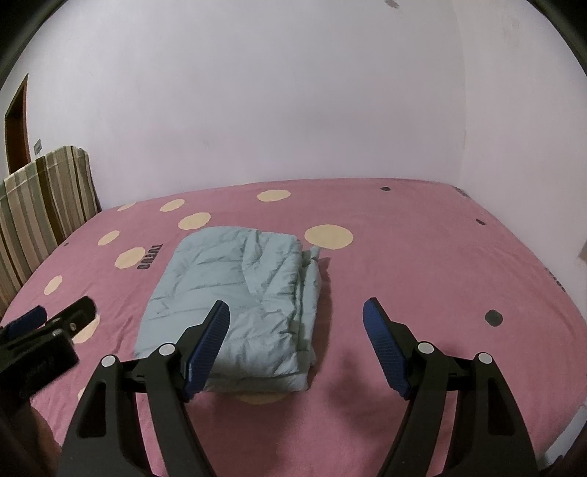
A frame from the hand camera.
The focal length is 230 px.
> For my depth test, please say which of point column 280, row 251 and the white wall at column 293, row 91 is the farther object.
the white wall at column 293, row 91
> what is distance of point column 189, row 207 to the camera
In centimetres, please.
around 74.3cm
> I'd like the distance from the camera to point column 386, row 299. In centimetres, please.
around 34.1cm
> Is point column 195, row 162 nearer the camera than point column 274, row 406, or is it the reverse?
point column 274, row 406
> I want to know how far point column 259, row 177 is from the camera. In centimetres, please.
around 86.8cm
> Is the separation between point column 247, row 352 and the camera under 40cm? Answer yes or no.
yes
